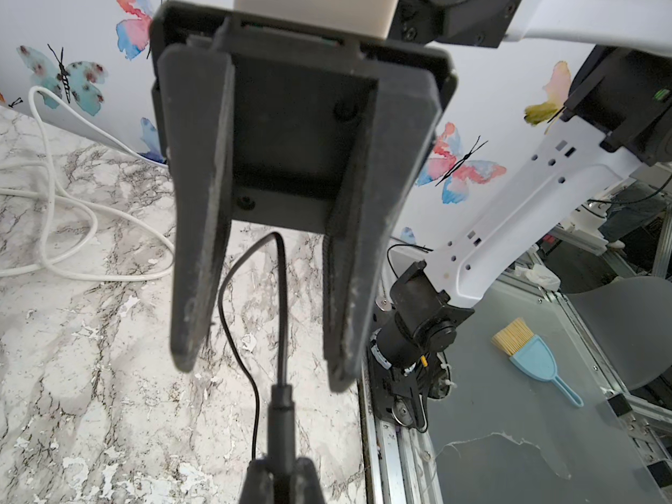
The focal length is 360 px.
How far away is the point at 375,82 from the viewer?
0.336ft

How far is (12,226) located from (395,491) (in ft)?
1.809

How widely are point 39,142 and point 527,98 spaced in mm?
791

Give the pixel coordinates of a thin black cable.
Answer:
[280, 426]

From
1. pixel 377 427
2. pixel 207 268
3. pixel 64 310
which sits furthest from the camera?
pixel 377 427

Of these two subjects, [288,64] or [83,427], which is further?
[83,427]

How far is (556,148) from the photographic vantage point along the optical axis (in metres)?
0.386

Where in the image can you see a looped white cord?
(29, 207)

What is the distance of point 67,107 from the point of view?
1.821ft

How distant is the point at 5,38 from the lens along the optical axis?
53.2 centimetres

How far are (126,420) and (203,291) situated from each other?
0.335 metres

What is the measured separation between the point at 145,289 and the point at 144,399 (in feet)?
0.464

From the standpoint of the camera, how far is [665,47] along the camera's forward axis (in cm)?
28.6

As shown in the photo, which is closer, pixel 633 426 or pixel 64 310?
pixel 64 310

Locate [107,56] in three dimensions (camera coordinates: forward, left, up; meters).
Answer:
(0.567, 0.388, 0.311)

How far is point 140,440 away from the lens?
1.037 ft

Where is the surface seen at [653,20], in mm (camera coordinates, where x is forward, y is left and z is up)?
(267, -189, 132)

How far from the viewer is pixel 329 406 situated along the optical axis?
0.450 meters

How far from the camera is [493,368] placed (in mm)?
662
